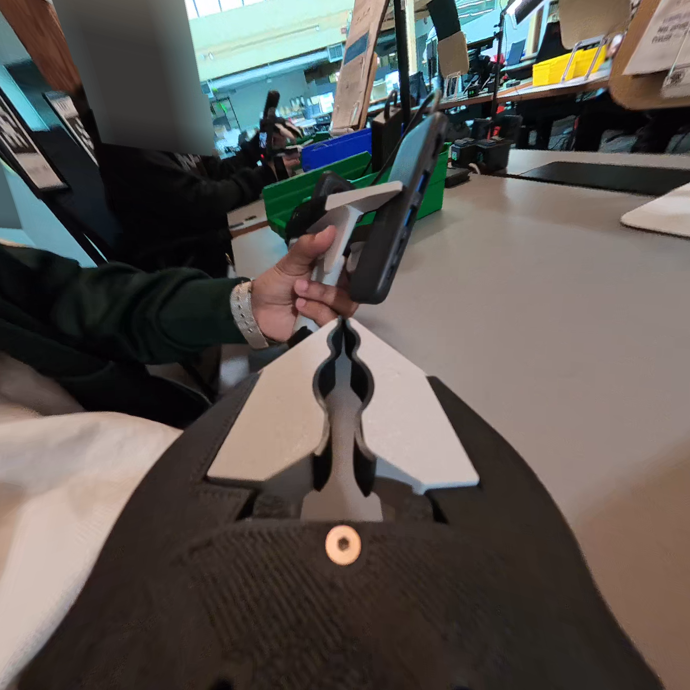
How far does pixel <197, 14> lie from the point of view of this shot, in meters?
4.617 meters
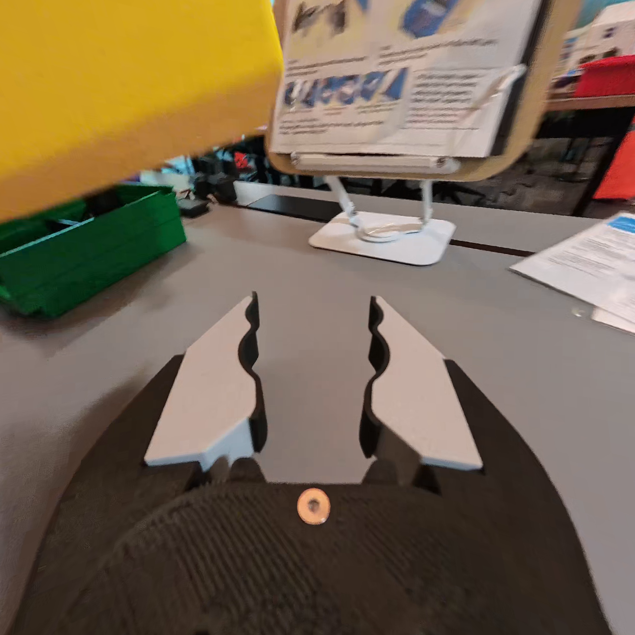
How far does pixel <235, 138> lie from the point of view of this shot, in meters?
0.206 meters
